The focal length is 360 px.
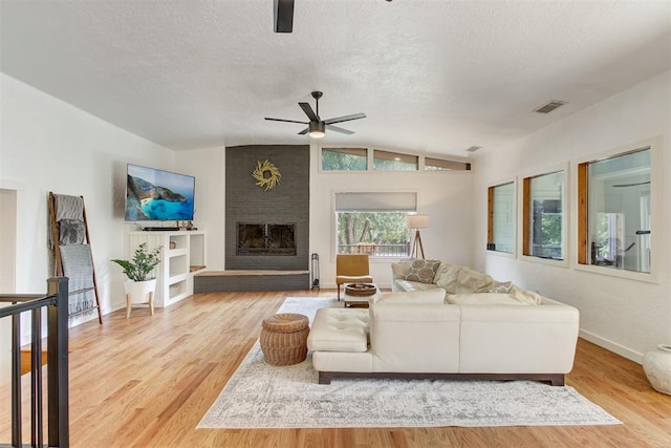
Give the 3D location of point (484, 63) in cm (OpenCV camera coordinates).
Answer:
(135, -145, 325)

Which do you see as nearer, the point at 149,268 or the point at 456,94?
the point at 456,94

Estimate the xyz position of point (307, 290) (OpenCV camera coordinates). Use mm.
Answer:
(-554, 1317, 7145)

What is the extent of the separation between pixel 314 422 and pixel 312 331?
80cm

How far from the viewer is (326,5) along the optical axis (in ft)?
8.47

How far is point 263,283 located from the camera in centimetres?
708

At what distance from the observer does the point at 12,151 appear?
147 inches

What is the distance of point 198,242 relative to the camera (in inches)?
291

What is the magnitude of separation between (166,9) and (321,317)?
2.83m

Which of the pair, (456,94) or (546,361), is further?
(456,94)

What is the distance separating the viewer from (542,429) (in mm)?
2328

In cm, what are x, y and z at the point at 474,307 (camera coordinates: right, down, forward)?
(110, 66, 284)

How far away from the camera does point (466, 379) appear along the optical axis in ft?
9.51

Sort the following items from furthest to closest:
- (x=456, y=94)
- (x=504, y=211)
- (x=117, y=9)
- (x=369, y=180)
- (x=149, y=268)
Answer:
(x=369, y=180)
(x=504, y=211)
(x=149, y=268)
(x=456, y=94)
(x=117, y=9)

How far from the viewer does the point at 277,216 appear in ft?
24.5

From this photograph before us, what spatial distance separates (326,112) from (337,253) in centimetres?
334

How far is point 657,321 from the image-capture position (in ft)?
10.6

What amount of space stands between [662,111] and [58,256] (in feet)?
21.1

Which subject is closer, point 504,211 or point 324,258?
point 504,211

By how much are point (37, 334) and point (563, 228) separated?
5160 millimetres

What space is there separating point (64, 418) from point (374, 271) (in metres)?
6.21

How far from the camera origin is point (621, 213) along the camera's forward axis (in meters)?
3.81

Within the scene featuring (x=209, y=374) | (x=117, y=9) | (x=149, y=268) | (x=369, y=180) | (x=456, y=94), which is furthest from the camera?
(x=369, y=180)
